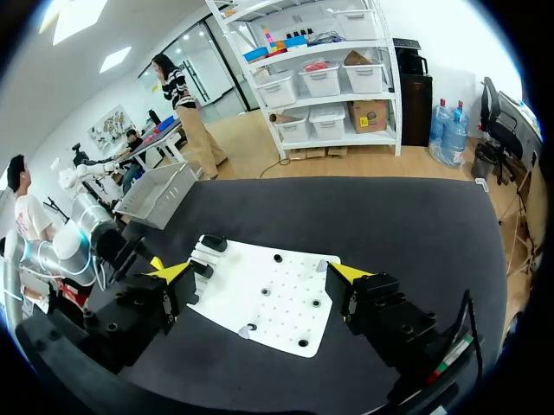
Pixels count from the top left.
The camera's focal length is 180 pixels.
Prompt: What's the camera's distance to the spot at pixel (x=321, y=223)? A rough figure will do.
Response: 0.31 meters

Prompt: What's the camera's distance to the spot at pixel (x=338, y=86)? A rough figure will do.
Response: 1.07 meters

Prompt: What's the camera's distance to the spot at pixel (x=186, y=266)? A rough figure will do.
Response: 0.10 meters

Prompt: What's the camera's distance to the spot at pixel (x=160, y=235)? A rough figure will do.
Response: 0.47 meters

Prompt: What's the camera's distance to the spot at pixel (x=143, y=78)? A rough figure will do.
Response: 3.08 meters

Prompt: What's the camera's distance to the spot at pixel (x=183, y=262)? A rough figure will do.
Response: 0.37 meters

